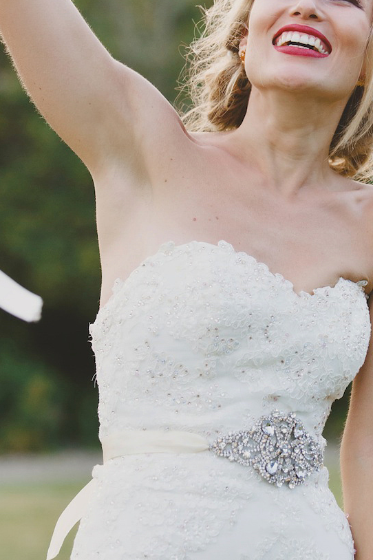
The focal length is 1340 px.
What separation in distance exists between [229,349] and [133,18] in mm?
12233

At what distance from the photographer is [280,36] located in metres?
2.40

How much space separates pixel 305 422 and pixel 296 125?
1.84 ft

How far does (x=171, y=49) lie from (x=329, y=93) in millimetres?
11699

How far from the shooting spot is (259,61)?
243 cm

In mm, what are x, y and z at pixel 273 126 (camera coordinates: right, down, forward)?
(162, -286, 2481)

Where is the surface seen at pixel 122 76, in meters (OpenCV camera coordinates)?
(-0.11, -0.34, 2.25)

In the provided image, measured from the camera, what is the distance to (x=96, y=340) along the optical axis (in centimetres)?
228

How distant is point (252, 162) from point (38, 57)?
20.8 inches

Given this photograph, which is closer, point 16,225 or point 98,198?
point 98,198

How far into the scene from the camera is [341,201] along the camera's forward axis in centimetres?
252

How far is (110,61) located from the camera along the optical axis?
223 cm

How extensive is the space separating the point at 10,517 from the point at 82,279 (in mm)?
3684

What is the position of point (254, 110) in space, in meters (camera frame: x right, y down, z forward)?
(0.13, -0.32, 2.53)

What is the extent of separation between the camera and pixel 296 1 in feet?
7.99

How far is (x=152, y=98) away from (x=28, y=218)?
1136cm

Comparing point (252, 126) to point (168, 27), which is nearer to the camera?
point (252, 126)

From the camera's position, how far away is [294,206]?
246 centimetres

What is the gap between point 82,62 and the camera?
2.16 metres

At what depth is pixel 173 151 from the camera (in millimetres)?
2326
